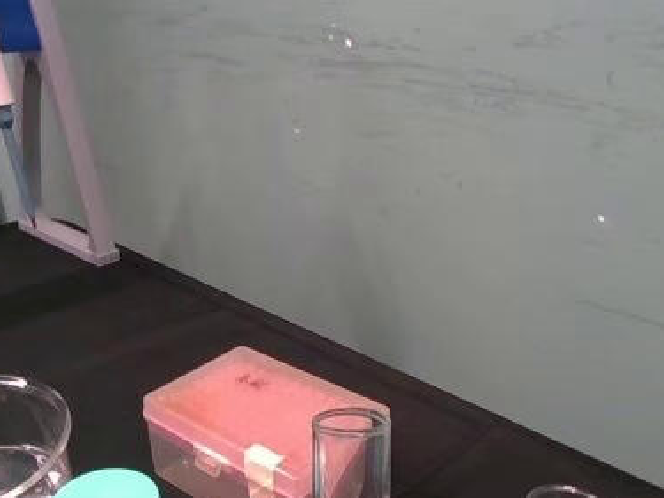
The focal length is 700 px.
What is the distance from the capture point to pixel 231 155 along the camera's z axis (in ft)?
3.395

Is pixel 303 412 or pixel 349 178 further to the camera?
pixel 349 178

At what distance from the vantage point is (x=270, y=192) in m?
1.002

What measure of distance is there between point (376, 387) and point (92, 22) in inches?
36.78

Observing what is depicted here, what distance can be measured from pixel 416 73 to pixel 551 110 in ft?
0.525

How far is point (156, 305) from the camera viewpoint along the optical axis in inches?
24.43

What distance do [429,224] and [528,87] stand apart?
19.3 centimetres

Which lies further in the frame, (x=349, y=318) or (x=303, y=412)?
(x=349, y=318)

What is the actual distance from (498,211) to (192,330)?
0.363 metres

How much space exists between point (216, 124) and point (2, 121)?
44.3cm

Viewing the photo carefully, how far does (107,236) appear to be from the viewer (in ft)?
2.356

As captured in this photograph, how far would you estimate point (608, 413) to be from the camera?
2.403 ft

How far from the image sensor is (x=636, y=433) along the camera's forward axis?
2.347 ft

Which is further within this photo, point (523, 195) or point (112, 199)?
point (112, 199)

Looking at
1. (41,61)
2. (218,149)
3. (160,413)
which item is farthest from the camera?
(218,149)

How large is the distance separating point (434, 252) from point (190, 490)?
509 millimetres

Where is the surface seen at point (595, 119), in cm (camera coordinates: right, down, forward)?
(24.2, -11.8, 66.8)

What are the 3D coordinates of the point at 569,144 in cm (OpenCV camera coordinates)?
(22.6, -9.8, 69.1)

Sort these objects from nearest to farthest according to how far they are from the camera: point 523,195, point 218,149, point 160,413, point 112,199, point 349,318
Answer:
point 160,413 < point 523,195 < point 349,318 < point 218,149 < point 112,199

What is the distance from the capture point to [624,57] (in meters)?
0.640

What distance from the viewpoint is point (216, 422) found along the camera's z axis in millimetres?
366

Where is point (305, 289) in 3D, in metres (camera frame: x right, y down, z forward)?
(-0.039, 0.060, 1.007)

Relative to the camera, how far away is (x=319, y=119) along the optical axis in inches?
35.50
